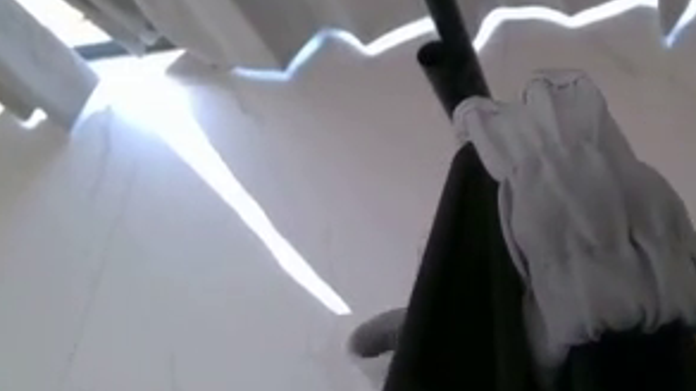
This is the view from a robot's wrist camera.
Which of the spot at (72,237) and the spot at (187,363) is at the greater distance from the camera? the spot at (72,237)
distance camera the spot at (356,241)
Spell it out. one hundred forty-one centimetres
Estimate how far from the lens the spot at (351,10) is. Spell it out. one hundred fifty-seven centimetres
